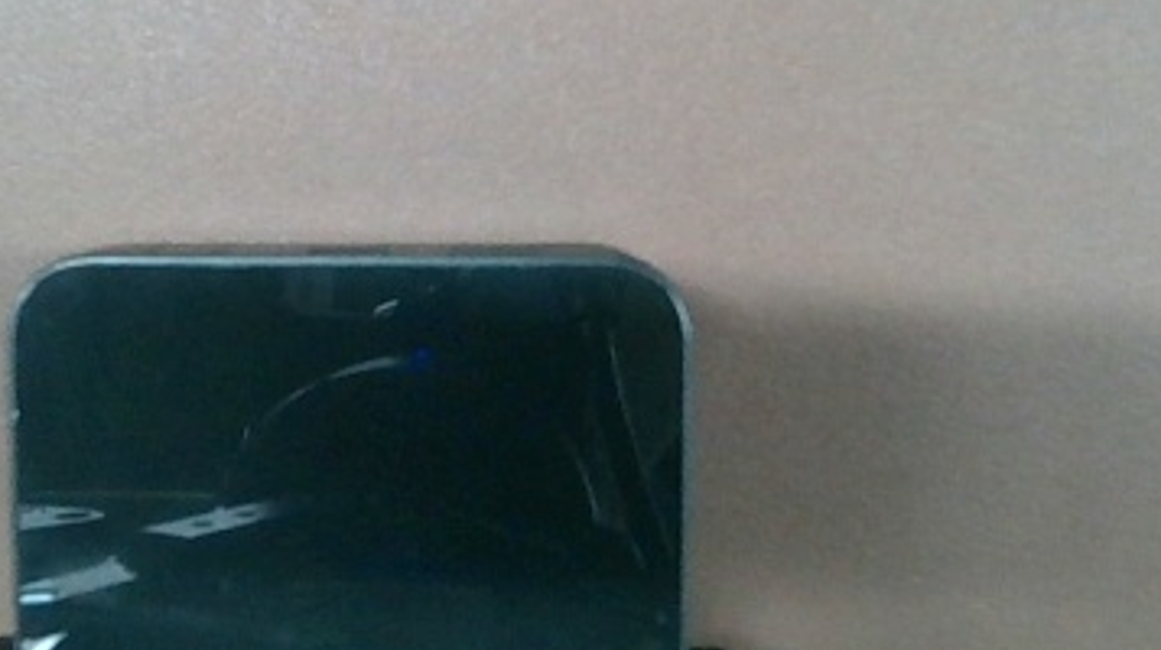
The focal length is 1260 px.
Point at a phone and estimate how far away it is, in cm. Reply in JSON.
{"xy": [349, 505], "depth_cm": 13.4}
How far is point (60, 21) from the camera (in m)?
0.153
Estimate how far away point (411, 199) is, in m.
0.154
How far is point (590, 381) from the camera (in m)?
0.134
